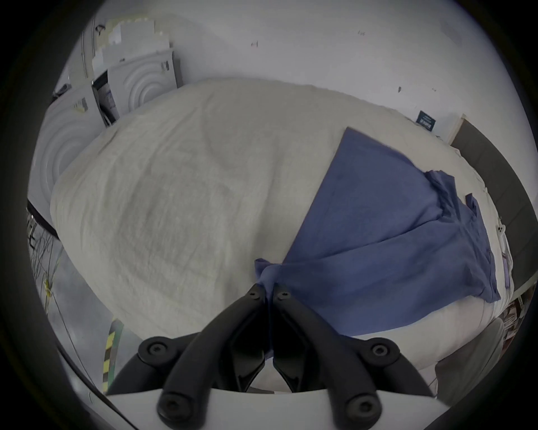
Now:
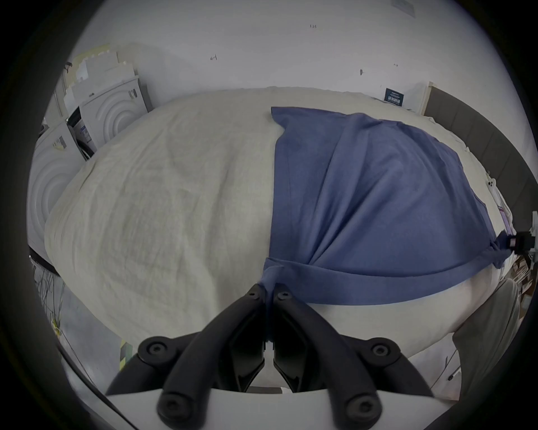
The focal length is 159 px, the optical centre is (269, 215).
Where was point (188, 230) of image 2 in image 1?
[230, 235]
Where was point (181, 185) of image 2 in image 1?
[222, 179]
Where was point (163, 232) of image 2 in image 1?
[199, 230]
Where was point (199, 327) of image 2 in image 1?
hidden
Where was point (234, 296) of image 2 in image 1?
hidden
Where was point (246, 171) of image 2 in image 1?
[294, 179]
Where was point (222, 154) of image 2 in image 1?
[267, 153]
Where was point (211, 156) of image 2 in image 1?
[254, 152]
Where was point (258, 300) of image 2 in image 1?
on the gripper
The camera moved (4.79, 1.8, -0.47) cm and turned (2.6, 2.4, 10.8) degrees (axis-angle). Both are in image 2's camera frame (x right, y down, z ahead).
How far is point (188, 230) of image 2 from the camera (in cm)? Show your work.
In image 1: (230, 235)
Lens distortion: too large to triangulate
Estimated depth ≈ 15.8 cm
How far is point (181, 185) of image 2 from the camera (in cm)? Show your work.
In image 1: (222, 179)
Lens distortion: too large to triangulate
Estimated depth ≈ 20.3 cm
